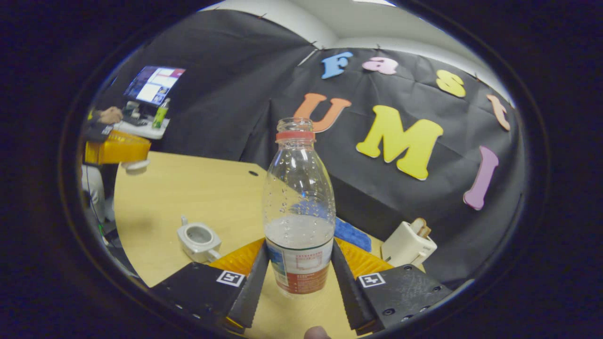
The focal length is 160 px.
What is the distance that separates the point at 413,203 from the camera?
19.76 inches

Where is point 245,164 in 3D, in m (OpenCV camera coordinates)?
(-0.386, -0.065, 0.967)

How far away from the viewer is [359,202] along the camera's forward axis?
644 mm

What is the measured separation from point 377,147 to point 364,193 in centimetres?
25.7

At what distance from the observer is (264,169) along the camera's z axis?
1014mm

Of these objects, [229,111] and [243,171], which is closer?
[243,171]

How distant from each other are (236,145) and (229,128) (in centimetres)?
16.9

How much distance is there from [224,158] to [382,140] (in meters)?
1.087

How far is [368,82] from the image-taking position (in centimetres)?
73.2

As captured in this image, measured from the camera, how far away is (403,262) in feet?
1.012

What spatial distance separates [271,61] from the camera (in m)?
0.936

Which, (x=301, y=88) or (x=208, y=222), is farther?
(x=301, y=88)

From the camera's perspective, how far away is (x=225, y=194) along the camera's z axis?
1.645 ft

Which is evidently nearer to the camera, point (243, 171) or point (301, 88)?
point (243, 171)

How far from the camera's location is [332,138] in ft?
2.573

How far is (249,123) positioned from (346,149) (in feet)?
2.633

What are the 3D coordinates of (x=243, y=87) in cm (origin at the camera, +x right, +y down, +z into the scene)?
(-45.5, -74.9, 92.2)

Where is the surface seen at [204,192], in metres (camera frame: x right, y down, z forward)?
(-0.345, 0.077, 0.447)

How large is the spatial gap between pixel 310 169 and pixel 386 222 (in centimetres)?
64.3

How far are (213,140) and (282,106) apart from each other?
0.592 meters

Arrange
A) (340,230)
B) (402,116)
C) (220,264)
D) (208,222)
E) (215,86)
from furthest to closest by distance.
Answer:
(215,86) → (402,116) → (340,230) → (208,222) → (220,264)

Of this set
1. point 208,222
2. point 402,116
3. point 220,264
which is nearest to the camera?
point 220,264

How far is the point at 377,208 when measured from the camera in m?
0.595
